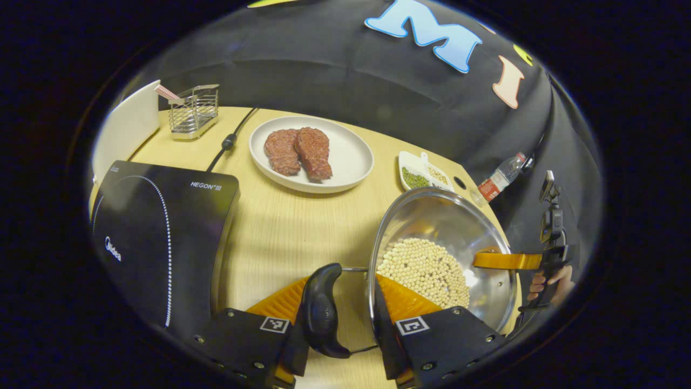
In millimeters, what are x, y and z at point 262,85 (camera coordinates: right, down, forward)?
(-220, -343, 326)

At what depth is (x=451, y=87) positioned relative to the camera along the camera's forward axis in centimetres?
36.6

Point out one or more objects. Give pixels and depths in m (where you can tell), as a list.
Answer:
- black handle [323,313]: 0.084 m
- white plate [348,159]: 0.312 m
- power cable [229,143]
- black induction cooktop [156,237]
- white board [127,132]
- steel pot [437,216]: 0.234 m

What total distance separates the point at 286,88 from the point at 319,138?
0.818ft

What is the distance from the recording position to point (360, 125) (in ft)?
1.608

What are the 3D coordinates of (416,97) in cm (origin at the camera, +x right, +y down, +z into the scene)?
(21.9, -34.9, 41.0)

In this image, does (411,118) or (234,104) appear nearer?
(234,104)

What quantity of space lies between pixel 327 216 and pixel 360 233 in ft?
0.169

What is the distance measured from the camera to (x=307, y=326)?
7.2 centimetres

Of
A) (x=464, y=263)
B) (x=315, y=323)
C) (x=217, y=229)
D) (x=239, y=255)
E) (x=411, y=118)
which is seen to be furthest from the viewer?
(x=411, y=118)

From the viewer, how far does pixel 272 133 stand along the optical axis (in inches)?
10.47

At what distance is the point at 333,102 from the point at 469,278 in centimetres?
56.1

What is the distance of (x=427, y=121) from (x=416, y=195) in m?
0.455

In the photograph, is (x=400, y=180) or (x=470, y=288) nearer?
(x=470, y=288)

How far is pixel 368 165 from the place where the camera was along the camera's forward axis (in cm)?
28.5

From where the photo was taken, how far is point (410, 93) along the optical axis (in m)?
0.398

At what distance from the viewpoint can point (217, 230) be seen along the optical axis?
0.362 feet

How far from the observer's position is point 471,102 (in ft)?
1.318
